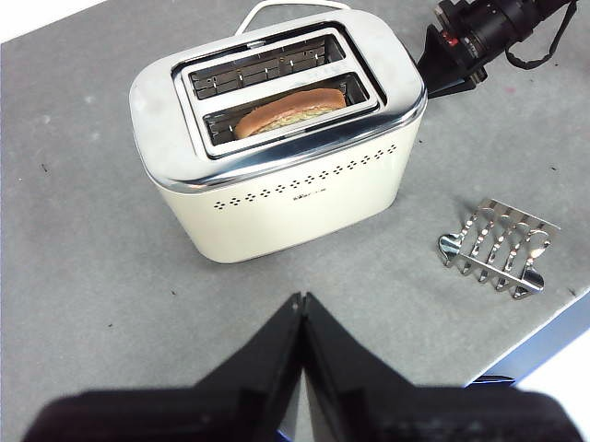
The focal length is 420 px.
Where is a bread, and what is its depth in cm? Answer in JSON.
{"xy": [304, 105], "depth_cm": 34.8}
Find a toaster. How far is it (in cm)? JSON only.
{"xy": [261, 193], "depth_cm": 34.6}
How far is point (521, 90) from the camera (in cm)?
58.2
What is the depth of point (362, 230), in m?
0.493
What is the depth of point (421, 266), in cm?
47.2
